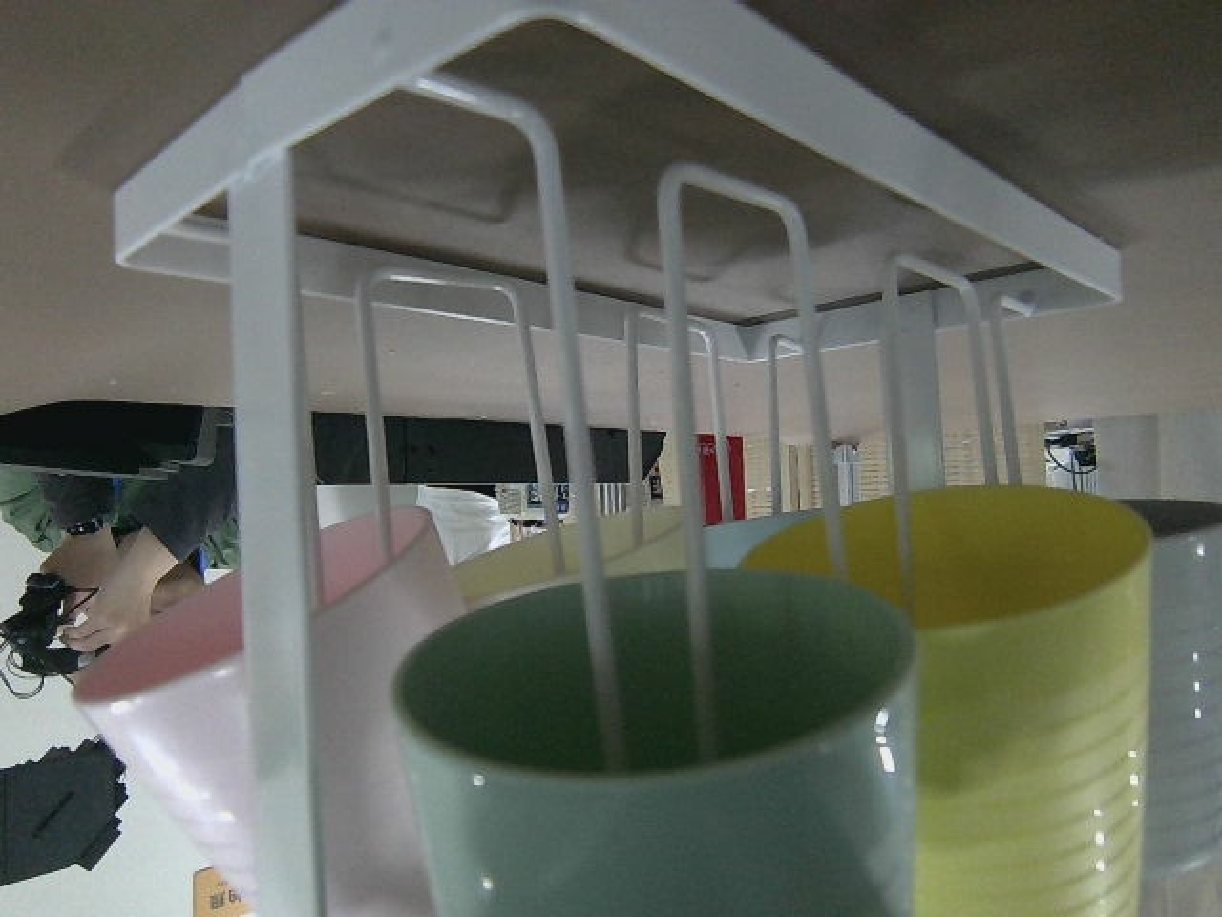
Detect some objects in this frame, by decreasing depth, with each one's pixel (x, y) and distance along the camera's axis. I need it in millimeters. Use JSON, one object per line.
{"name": "gray cup", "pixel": [1182, 830], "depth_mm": 199}
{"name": "yellow cup", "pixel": [1053, 524], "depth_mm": 188}
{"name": "white metal cup rack", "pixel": [218, 201], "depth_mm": 174}
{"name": "pink cup", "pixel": [170, 700], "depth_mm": 148}
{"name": "green cup", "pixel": [804, 807], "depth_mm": 100}

